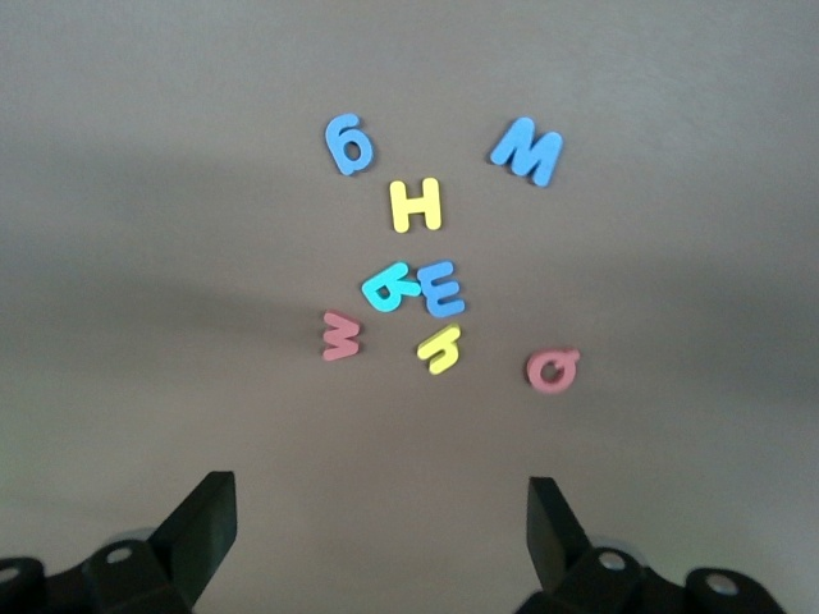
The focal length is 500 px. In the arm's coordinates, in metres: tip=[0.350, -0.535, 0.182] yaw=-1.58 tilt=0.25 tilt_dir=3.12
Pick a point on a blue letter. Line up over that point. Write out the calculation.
Blue letter: at (539, 156)
Spot straight below the gripper: (398, 311)
Offset right in the image ≈ 0.089 m
Offset up in the image ≈ 0.101 m
Image right, in the arm's axes = (cos(yaw), sin(yaw)) = (cos(-1.58), sin(-1.58)) = (-0.009, -1.000)
Image up, in the arm's axes = (-sin(yaw), cos(yaw)) = (1.000, -0.009)
Move = offset right * image right + offset up * image up = 0.089 * (-0.009, -1.000) + 0.101 * (1.000, -0.009) = (0.100, -0.090) m
New position = tip + move = (0.350, -0.535) + (0.100, -0.090) = (0.450, -0.625) m
Distance to move = sqrt(0.100^2 + (-0.090)^2) = 0.135 m
Lined up already (within 0.02 m)? 0.135 >= 0.02, so no
